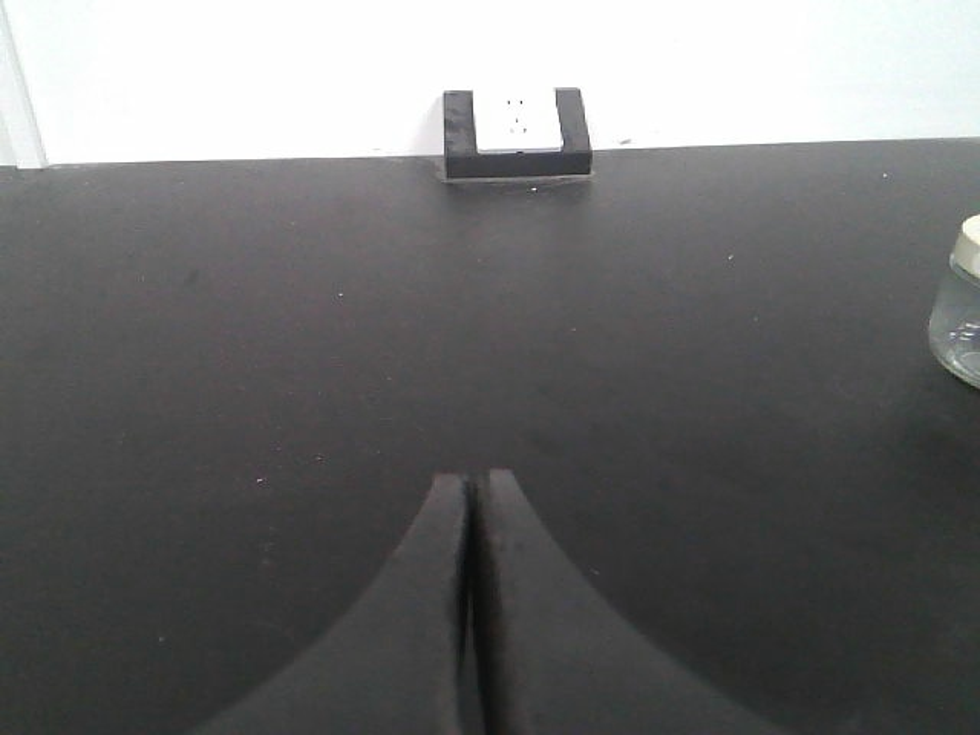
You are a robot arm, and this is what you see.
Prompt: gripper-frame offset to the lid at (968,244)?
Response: 26.0 centimeters right; 2.8 centimeters down; 27.5 centimeters forward

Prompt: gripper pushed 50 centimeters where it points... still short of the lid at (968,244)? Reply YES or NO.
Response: NO

